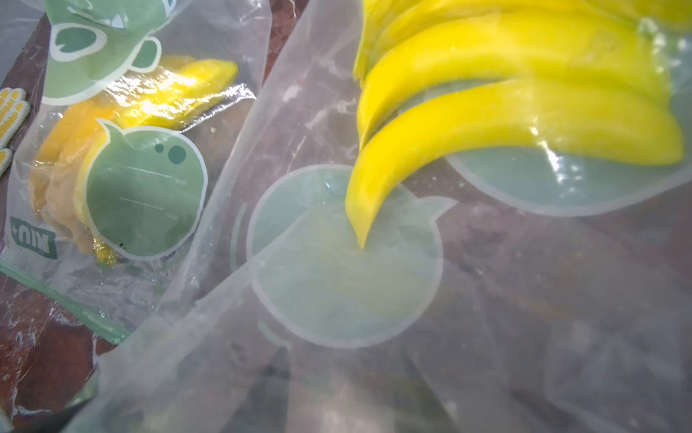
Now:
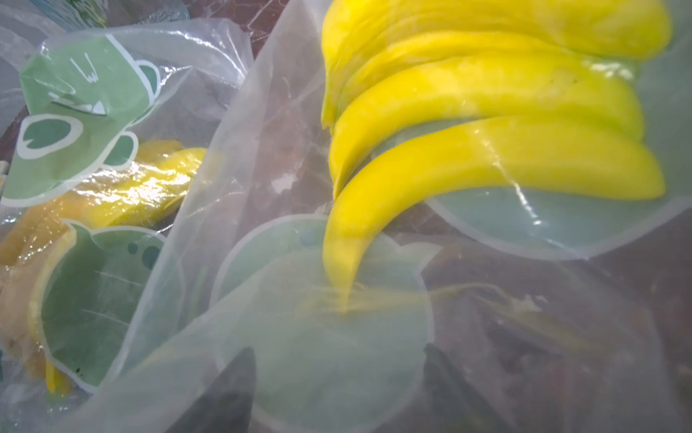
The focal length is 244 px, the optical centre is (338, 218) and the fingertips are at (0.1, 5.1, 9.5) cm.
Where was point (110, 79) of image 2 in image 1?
out of view
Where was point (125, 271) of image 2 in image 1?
[154, 166]
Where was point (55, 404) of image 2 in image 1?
[105, 271]
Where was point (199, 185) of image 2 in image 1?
[217, 91]
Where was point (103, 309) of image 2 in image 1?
[137, 198]
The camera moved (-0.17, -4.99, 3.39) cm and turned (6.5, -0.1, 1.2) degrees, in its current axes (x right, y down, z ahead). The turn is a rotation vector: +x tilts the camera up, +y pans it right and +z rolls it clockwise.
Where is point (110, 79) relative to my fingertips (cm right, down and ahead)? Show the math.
Same point in image 1: out of view, so can't triangulate
Estimated depth: about 19.3 cm
Right of the camera: about -18.1 cm
Down from the camera: about -10.3 cm
From the fingertips = (right, down, depth) - fingertips = (-18.1, -10.3, 19.3) - (0.1, 5.1, 9.5) = (-18.2, -15.4, 9.8) cm
Between the fingers? no
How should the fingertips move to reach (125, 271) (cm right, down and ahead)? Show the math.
Same point in image 1: (154, 166)
Lens distortion: small, but non-square pixels can throw off triangulation
Estimated depth: about 17.4 cm
Right of the camera: about -15.2 cm
Down from the camera: about 3.6 cm
From the fingertips = (right, down, depth) - fingertips = (-15.2, 3.6, 17.4) - (0.1, 5.1, 9.5) = (-15.3, -1.5, 7.9) cm
Between the fingers? no
